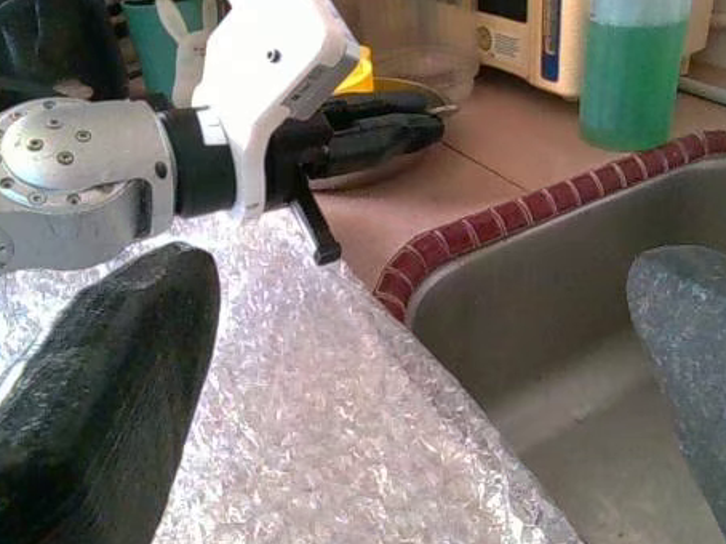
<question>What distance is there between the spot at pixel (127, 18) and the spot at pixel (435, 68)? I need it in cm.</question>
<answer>Best guess: 25.1 cm.</answer>
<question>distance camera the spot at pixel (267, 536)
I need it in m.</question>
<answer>Close to 0.192 m.</answer>
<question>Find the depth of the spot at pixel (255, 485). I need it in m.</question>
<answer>The spot at pixel (255, 485) sits about 0.208 m away.</answer>
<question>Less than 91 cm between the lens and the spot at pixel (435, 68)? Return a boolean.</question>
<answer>True</answer>
